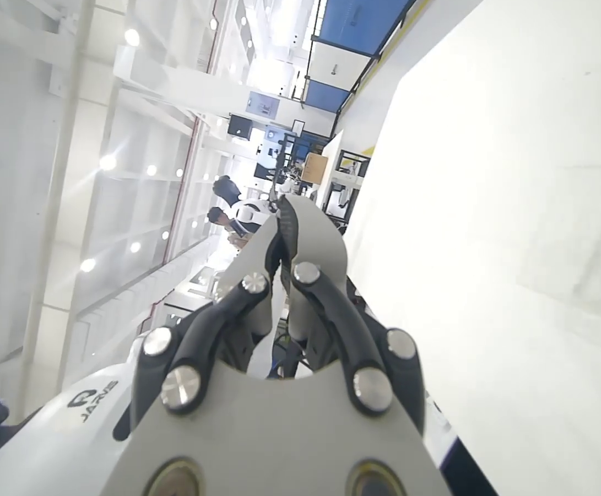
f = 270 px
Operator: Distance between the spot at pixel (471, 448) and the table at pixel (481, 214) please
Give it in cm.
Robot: About 23 cm, straight-line.
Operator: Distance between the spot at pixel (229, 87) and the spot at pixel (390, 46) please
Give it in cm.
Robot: About 202 cm, straight-line.
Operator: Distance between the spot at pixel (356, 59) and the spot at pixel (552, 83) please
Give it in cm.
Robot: About 353 cm, straight-line.
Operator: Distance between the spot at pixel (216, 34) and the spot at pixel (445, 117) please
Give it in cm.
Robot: About 580 cm, straight-line.
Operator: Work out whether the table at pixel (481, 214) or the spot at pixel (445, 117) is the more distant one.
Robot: Farther: the spot at pixel (445, 117)
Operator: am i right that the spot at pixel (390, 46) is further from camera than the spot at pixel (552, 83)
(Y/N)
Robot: Y
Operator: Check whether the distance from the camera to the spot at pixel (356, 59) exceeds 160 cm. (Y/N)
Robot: Y
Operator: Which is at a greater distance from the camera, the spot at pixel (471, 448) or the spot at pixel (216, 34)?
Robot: The more distant is the spot at pixel (216, 34).
